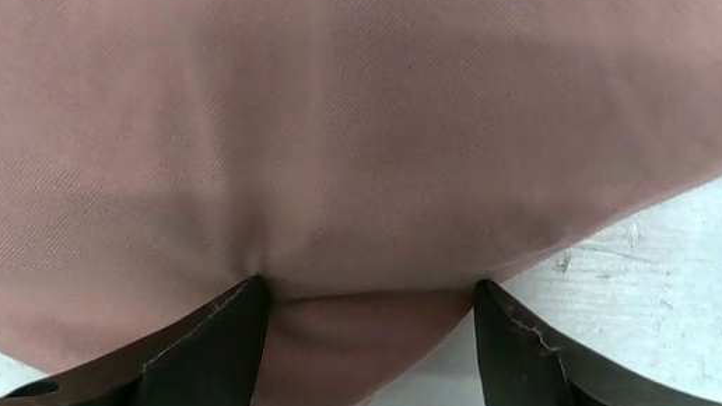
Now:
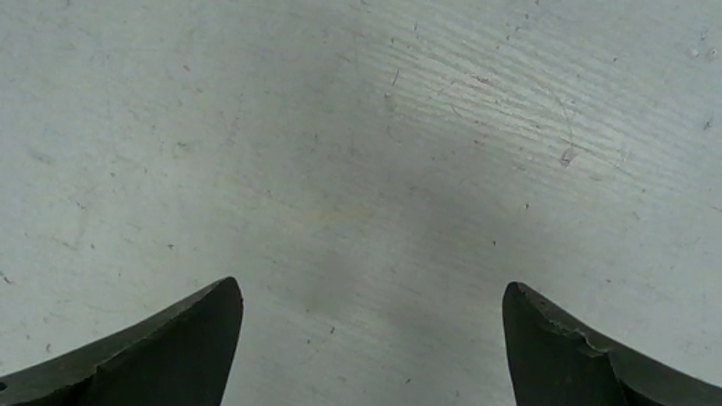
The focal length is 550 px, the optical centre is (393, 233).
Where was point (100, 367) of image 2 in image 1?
on the gripper
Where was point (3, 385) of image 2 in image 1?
on the gripper
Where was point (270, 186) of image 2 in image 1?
hidden
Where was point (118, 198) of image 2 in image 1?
out of view
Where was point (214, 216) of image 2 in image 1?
out of view
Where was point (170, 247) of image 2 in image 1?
out of view
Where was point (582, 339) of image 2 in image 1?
on the gripper
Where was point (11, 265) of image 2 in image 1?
out of view
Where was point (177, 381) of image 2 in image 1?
on the gripper
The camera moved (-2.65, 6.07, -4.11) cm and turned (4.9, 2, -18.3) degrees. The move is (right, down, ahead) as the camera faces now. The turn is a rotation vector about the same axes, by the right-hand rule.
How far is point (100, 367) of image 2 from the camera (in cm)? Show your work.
Match in image 1: it moves with the camera, so can't triangulate
Estimated depth ≈ 8.5 cm
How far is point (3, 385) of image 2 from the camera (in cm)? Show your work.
Match in image 1: it moves with the camera, so can't triangulate
Estimated depth ≈ 7.8 cm
